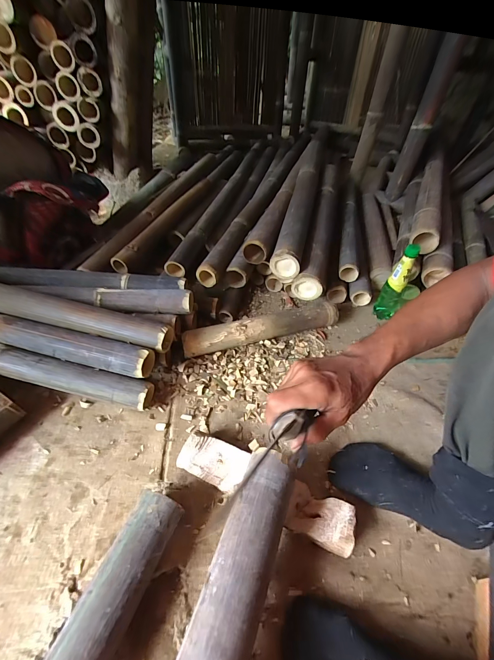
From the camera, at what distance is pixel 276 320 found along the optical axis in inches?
28.04

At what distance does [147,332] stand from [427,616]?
2.089 feet

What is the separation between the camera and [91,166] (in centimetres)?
112.4

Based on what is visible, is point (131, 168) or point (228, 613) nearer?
point (228, 613)

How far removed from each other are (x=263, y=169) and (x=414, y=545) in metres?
1.642

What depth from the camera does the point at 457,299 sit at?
0.376 metres

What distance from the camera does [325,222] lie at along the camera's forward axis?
885 millimetres

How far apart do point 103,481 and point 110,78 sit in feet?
3.911

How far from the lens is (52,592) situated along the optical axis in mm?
408

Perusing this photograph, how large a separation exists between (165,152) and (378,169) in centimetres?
126.0

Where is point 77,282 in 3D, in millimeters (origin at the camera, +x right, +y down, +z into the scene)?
(-418, -116, 705)

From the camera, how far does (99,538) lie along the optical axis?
0.452 metres

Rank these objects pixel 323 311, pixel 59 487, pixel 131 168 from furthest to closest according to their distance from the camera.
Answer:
1. pixel 131 168
2. pixel 323 311
3. pixel 59 487

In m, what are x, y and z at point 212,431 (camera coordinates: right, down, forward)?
(-0.071, 0.205, 0.578)

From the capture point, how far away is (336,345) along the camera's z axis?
2.430 ft

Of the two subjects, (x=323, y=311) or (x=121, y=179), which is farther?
(x=121, y=179)

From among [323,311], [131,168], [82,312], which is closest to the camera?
[82,312]

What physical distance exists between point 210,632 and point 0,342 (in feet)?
2.077

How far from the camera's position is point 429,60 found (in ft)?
4.807

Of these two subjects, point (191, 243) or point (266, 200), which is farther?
point (266, 200)

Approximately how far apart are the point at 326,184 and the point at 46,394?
40.50 inches

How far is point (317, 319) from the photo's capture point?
73.6 cm

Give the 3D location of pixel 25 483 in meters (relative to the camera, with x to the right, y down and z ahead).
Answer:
(-0.387, 0.268, 0.501)
